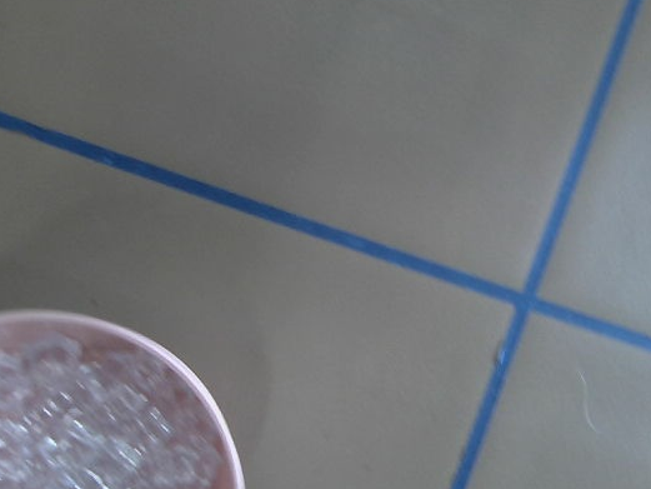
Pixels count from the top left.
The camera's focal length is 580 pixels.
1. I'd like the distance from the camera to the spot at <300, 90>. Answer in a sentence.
The spot at <300, 90> lies at roughly 14.8 in from the camera.
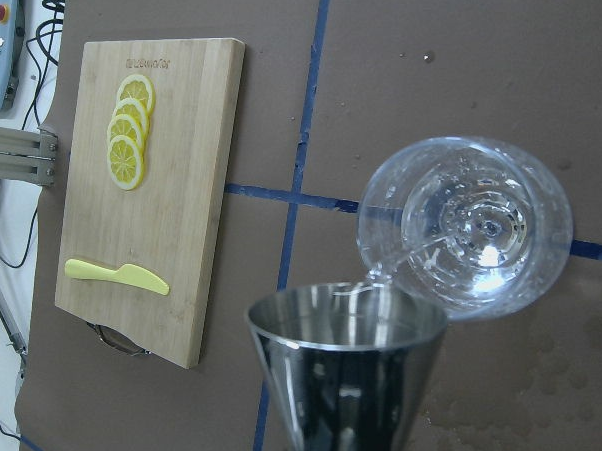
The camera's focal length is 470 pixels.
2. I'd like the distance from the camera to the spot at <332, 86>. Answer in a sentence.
The spot at <332, 86> lies at roughly 15.9 in from the camera.
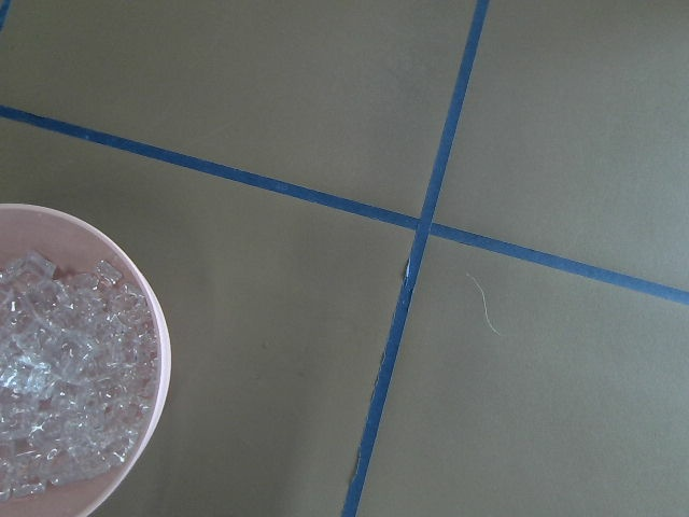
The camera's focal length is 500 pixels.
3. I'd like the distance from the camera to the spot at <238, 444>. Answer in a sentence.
The spot at <238, 444> lies at roughly 14.6 in from the camera.
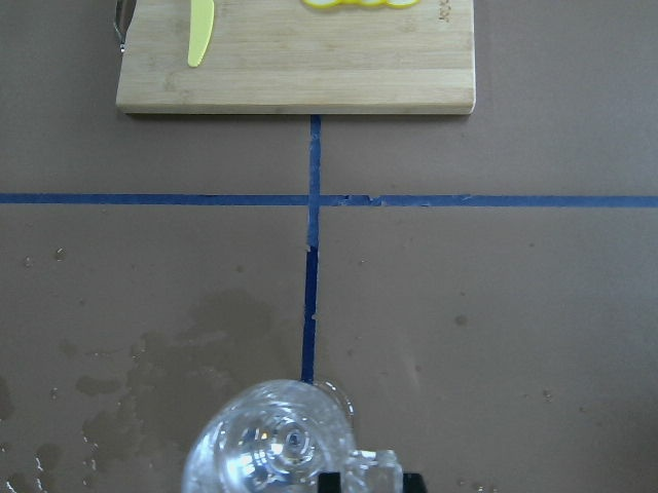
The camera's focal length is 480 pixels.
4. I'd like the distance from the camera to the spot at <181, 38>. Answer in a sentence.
The spot at <181, 38> lies at roughly 17.9 in from the camera.
